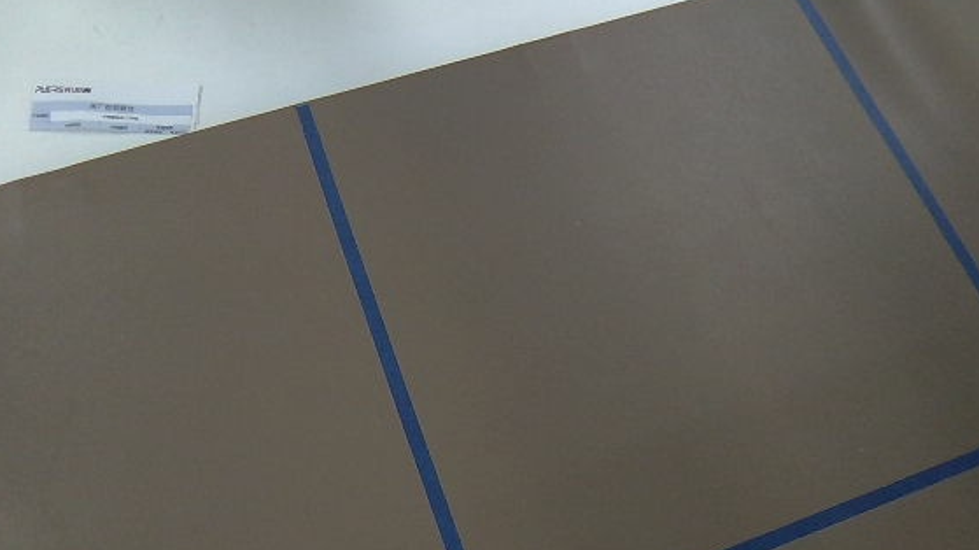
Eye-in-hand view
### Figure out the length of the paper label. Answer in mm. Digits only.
139

